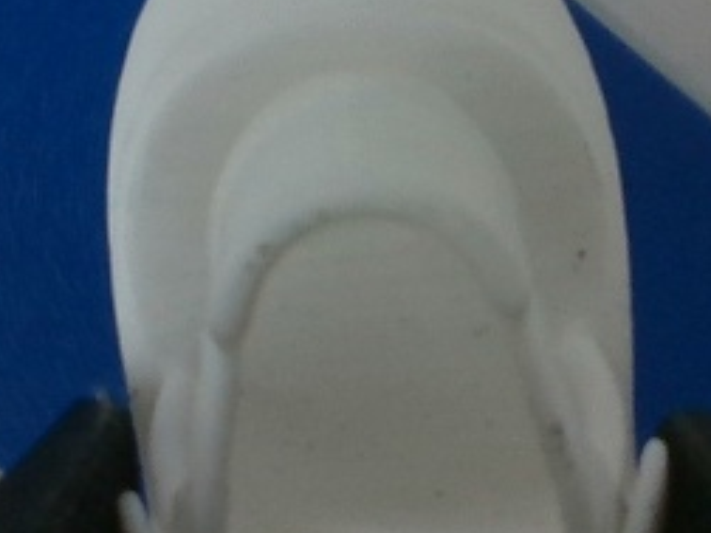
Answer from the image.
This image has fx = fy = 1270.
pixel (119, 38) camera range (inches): 5.9
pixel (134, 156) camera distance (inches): 5.6
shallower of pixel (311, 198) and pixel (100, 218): pixel (311, 198)
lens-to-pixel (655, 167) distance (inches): 6.2
